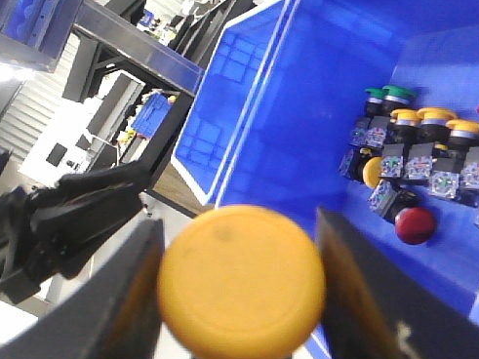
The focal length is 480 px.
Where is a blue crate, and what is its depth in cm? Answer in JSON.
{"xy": [244, 52], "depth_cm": 104.9}
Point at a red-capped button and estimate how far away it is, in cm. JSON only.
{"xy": [415, 222], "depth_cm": 46.1}
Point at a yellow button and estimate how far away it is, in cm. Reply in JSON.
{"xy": [241, 277], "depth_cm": 10.5}
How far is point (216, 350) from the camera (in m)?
0.097
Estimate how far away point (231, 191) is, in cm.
59.0
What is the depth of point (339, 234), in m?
0.099
